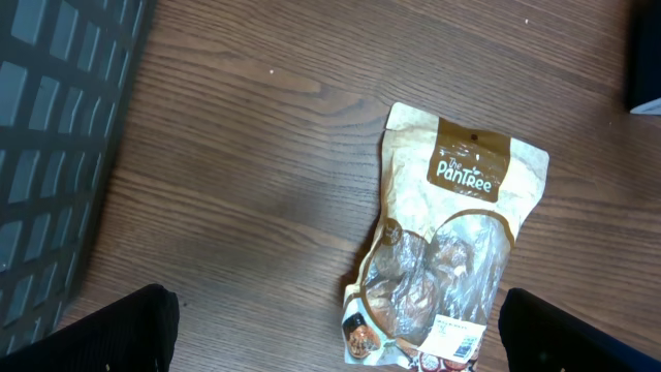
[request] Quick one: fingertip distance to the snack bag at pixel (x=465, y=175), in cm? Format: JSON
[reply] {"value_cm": 23.0}
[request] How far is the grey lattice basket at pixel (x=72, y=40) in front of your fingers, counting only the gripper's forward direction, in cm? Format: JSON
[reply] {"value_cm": 11.8}
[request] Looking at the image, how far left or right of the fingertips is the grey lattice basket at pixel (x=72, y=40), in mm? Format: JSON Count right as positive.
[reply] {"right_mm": -134}
